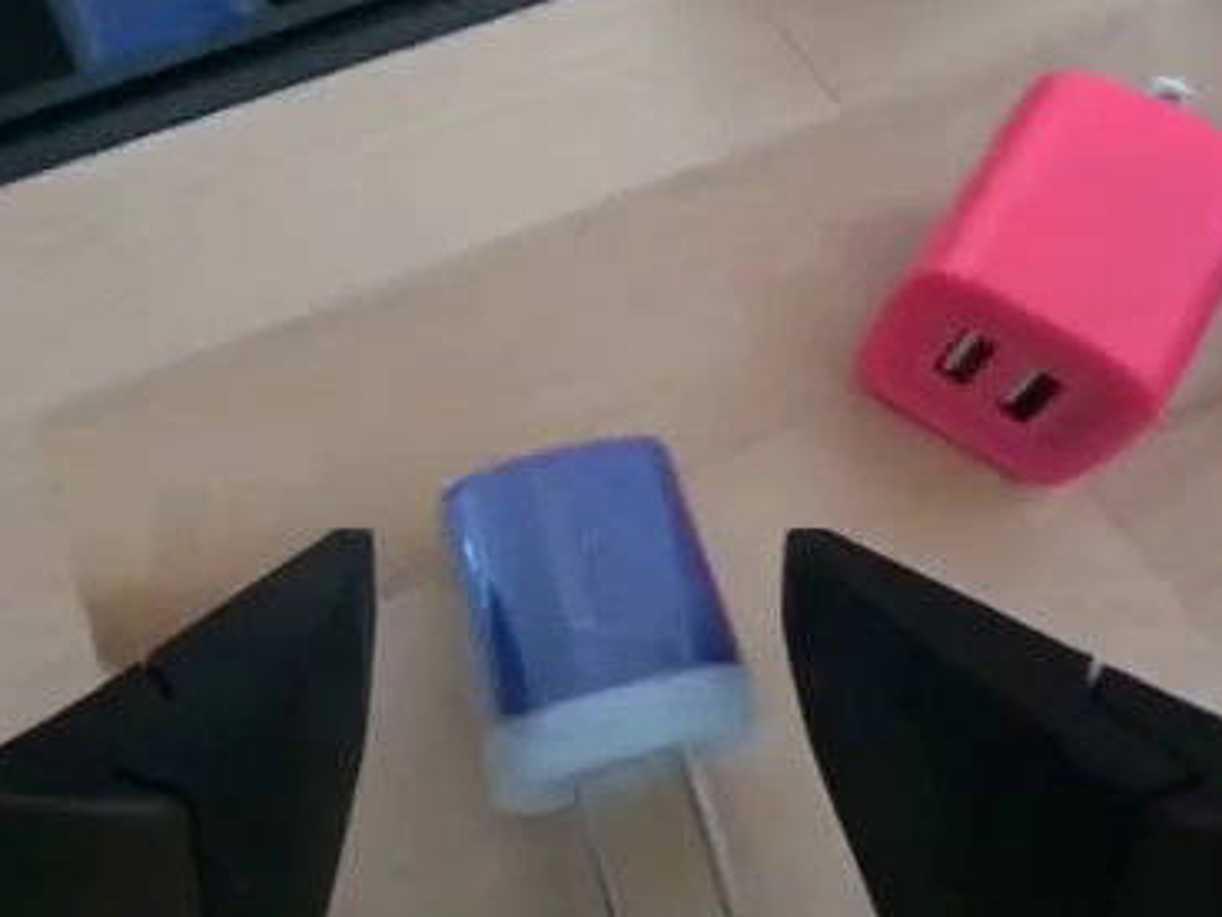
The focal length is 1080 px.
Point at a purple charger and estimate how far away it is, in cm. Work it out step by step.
Pixel: (589, 599)
Opposite edges: (486, 714), (744, 668)
Span in pixels = √((744 − 486)² + (714 − 668)²) = 262 px
True span ≈ 2.7 cm
Depth = focal length × true span ÷ span in pixels = 1080 × 2.7 ÷ 262 = 11.1 cm
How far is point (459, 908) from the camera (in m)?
0.12
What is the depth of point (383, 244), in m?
0.17
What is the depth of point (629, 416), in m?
0.15
